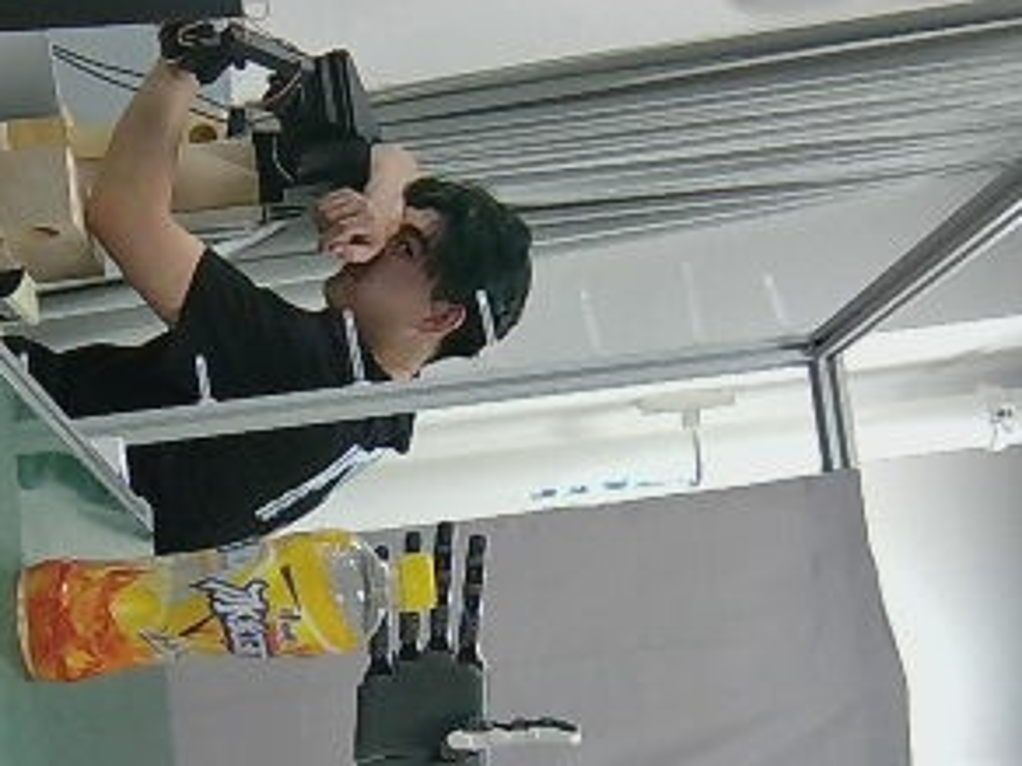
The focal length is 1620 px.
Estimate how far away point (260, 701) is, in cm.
170.8
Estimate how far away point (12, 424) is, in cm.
89.0
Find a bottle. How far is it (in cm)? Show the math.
Position in the image: (288, 596)
Edges: (221, 551), (232, 655)
Apparent span = √((232 − 221)² + (655 − 551)²) = 105 px
Physical span ≈ 5.8 cm
Distance = focal length × physical span / apparent span = 1620 × 5.8 / 105 = 89.5 cm
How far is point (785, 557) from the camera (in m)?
1.710
